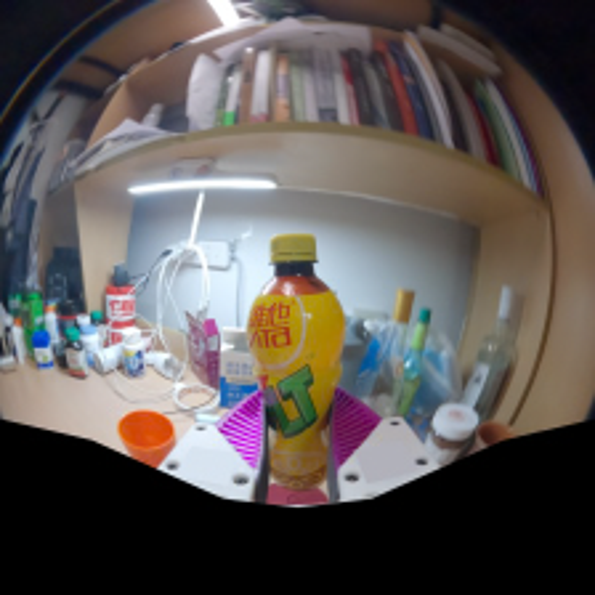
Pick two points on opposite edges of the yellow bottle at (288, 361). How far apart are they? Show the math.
Real span ≈ 3.8 cm
Edges: (256, 361), (338, 361)
Apparent span = 338 - 256 = 82 px
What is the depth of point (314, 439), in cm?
11.0
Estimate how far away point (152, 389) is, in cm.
39.4
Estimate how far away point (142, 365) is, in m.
0.42
